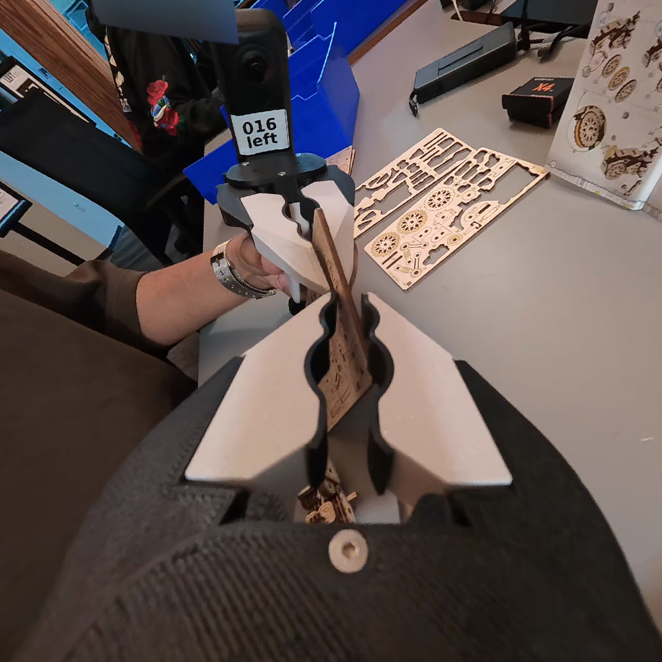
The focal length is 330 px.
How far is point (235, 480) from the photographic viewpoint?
65mm

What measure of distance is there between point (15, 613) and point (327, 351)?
27.6 cm

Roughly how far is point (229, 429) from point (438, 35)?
0.723m

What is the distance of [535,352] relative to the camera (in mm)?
215

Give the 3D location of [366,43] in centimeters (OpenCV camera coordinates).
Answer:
(7.9, -60.8, 67.7)

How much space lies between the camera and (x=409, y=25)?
2.047ft

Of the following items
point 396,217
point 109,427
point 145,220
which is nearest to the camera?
point 109,427

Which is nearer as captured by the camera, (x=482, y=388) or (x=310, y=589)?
(x=310, y=589)

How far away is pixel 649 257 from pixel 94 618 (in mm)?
301

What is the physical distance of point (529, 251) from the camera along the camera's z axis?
253 mm

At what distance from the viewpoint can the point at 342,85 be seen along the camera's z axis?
50.5cm

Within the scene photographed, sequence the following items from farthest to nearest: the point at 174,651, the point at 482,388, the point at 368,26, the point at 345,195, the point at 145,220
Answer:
the point at 145,220, the point at 368,26, the point at 345,195, the point at 482,388, the point at 174,651

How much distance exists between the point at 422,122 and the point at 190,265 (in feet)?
1.159

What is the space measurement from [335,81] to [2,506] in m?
0.583

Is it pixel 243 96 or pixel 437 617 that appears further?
pixel 243 96

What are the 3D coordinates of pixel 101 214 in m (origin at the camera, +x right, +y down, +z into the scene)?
(-2.714, -1.401, 4.082)

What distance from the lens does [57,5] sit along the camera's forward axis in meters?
4.274

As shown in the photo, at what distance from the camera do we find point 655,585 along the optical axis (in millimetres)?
141

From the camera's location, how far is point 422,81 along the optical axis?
438 millimetres

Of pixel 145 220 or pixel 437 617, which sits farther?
pixel 145 220

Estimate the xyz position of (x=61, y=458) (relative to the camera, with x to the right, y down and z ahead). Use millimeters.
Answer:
(-207, 98, 272)

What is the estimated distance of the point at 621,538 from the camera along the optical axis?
15.4 centimetres

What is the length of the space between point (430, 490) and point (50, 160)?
140.6 centimetres
